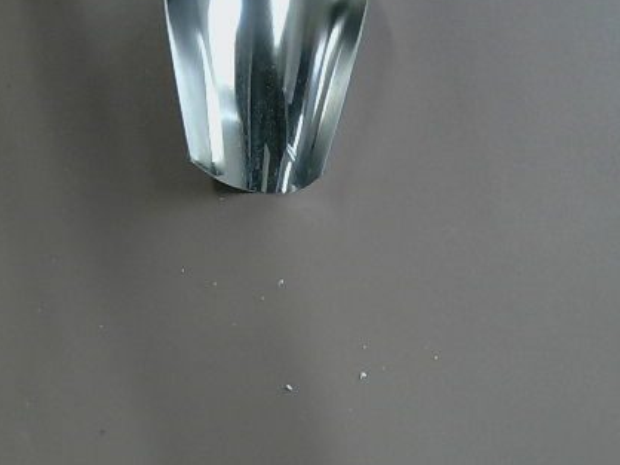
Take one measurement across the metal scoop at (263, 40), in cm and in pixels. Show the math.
Physical size ≈ 8.9 cm
Edges: (169, 40), (359, 40)
Apparent size = 359 - 169 = 190 px
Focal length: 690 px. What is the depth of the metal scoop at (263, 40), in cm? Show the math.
Depth = focal length · physical size / apparent size = 690 · 8.9 / 190 = 32.3 cm
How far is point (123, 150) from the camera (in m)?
0.364
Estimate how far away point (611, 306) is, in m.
0.338
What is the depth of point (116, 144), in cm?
36.4
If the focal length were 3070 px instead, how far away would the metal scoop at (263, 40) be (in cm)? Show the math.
Depth = focal length · physical size / apparent size = 3070 · 8.9 / 190 = 143.8 cm
